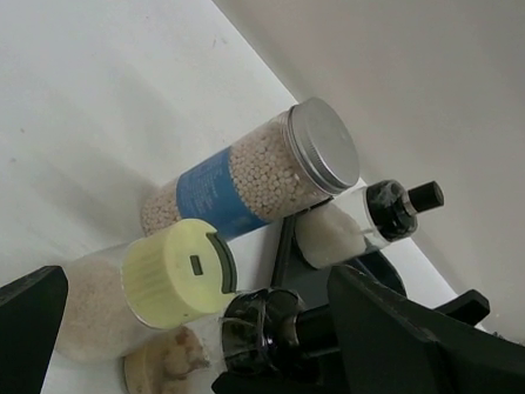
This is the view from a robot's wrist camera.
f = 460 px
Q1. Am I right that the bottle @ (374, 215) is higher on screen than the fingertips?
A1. yes

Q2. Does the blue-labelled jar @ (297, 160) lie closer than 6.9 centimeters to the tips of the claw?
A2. no

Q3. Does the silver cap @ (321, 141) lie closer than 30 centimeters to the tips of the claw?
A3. yes

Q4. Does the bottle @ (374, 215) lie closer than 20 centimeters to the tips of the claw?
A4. no

